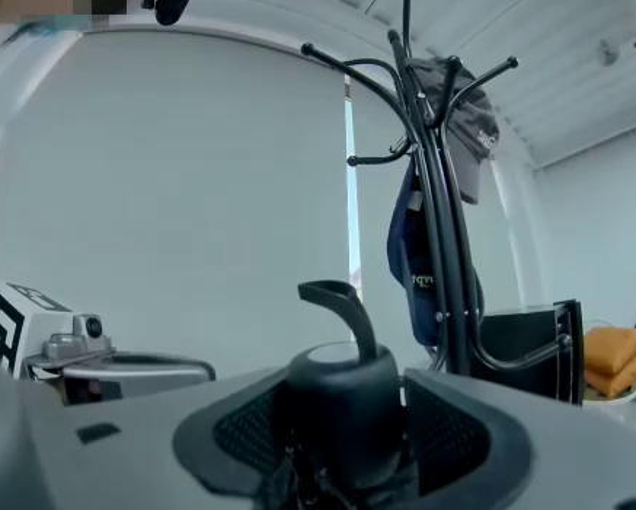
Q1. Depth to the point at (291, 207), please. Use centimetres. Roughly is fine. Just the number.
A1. 88

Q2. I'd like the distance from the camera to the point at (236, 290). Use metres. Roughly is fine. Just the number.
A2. 0.74

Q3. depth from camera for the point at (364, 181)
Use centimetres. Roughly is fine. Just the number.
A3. 105

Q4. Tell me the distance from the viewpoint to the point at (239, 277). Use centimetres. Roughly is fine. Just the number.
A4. 76

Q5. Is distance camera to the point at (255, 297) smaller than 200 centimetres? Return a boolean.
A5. true

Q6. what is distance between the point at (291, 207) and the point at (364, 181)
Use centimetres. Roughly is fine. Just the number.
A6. 41

